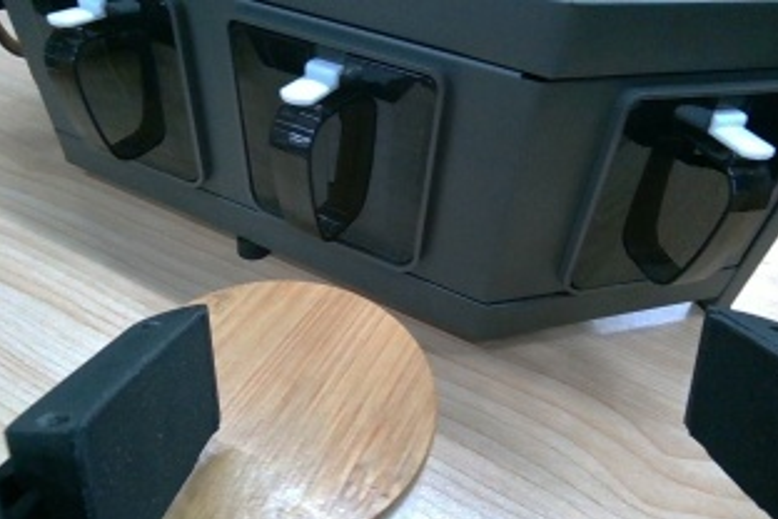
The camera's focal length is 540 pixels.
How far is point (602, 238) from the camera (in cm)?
19.6
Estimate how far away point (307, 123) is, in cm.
16.7
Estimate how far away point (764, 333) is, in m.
0.082
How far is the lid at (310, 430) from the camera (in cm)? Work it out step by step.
Real span ≈ 3.6 cm
Opposite edges: (223, 415), (427, 451)
Span in the image = sqrt((427 - 223)^2 + (451 - 415)^2) = 207 px
Distance from the camera = focal length * real span / span in the image = 540 * 3.6 / 207 = 9.4 cm
